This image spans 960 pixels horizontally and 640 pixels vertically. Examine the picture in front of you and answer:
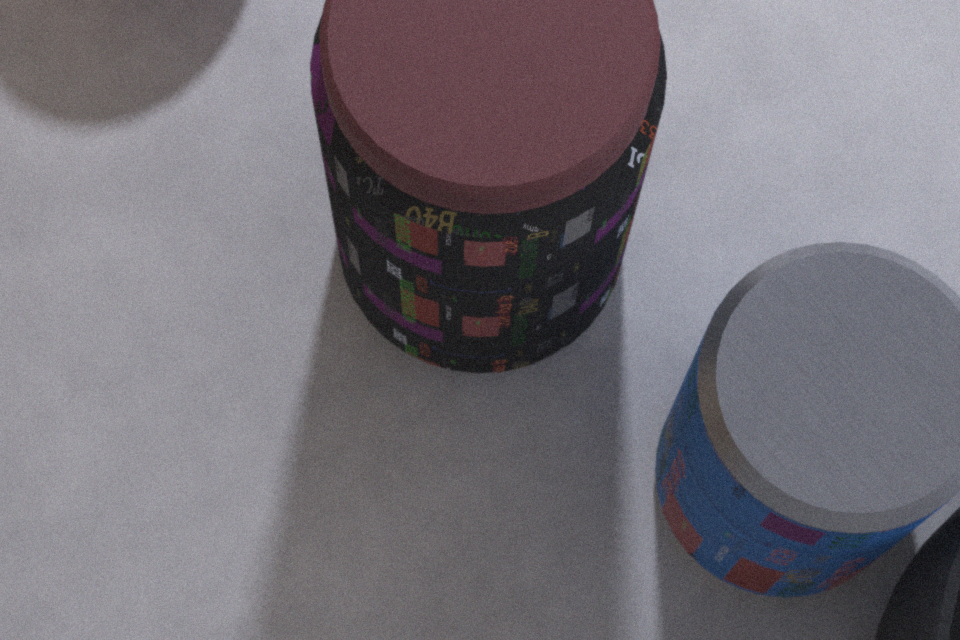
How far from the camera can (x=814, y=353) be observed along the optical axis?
0.471 meters

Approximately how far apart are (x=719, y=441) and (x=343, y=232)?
4.83 inches

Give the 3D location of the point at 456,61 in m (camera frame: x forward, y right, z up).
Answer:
(0.450, -0.005, 0.060)

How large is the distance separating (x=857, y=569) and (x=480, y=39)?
188mm

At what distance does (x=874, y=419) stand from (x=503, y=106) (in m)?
0.118

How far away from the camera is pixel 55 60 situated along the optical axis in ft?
2.001

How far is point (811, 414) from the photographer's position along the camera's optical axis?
46.6 centimetres

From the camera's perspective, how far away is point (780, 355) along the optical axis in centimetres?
47.0

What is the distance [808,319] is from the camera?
0.473 m

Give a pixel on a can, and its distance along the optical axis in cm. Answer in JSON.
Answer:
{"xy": [815, 419], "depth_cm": 46.6}

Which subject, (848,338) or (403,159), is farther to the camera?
(848,338)

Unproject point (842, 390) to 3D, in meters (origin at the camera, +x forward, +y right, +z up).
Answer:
(0.468, 0.088, -0.017)

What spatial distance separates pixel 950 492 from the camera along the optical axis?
1.522 ft

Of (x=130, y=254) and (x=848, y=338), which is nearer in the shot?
(x=848, y=338)

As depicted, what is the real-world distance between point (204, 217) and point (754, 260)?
17.0 centimetres

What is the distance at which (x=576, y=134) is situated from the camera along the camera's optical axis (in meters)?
0.445

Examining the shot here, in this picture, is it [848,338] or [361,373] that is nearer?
[848,338]

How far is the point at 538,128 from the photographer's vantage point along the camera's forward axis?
0.446 meters
